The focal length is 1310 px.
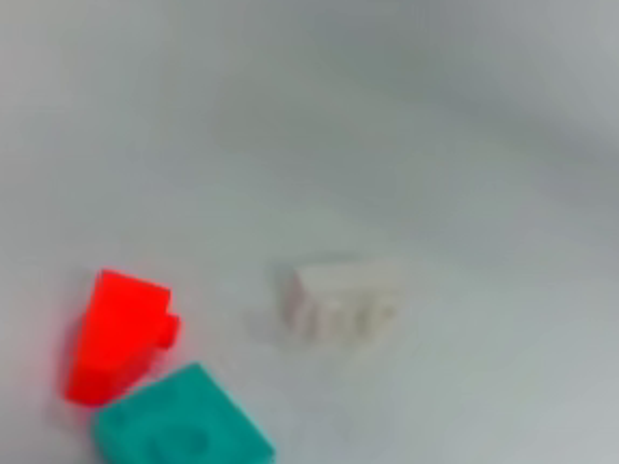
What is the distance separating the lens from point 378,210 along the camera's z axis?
1.330 feet

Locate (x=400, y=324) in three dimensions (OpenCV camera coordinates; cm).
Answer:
(2.6, 2.6, 37.3)

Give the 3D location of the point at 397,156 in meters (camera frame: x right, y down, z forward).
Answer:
(0.028, -0.024, 0.427)

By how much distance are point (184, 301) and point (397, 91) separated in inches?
5.22

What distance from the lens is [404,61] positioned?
1.524 ft

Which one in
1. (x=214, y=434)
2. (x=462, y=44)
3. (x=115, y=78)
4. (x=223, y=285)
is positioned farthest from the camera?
(x=462, y=44)

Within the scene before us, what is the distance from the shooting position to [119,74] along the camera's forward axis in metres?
0.41

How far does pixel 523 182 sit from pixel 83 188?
0.15 m

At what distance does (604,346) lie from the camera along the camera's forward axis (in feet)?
1.28

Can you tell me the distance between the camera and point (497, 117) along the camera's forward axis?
457 mm

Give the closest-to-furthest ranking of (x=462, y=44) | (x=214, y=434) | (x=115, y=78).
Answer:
(x=214, y=434) < (x=115, y=78) < (x=462, y=44)

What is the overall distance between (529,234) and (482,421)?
0.270 feet

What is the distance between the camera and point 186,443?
0.31 meters

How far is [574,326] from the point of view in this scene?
394 millimetres

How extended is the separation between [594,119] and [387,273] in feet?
0.41

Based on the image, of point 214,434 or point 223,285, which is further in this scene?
point 223,285

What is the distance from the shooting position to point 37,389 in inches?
12.66

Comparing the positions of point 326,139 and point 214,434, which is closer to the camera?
point 214,434

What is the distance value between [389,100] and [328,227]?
0.07 metres

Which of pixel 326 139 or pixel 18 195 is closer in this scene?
pixel 18 195

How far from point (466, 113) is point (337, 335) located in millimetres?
124

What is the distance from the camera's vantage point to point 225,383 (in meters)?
0.34

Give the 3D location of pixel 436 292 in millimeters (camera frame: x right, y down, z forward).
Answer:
(37, 18, 388)
